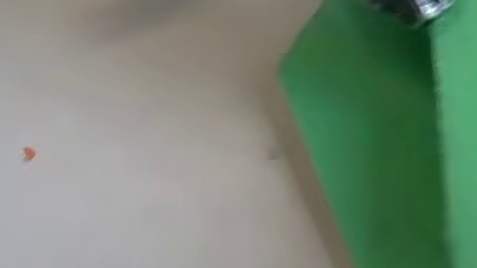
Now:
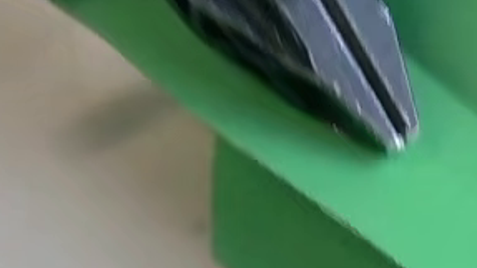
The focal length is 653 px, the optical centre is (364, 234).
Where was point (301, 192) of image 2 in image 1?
moved
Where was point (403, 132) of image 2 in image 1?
moved
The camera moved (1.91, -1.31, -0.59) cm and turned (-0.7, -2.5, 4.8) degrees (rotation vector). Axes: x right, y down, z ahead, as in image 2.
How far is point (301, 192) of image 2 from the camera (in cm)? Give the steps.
In image 1: it moved, so can't triangulate
Depth ≈ 11.0 cm
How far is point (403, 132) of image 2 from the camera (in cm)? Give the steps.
In image 1: it moved, so can't triangulate
Depth ≈ 11.1 cm
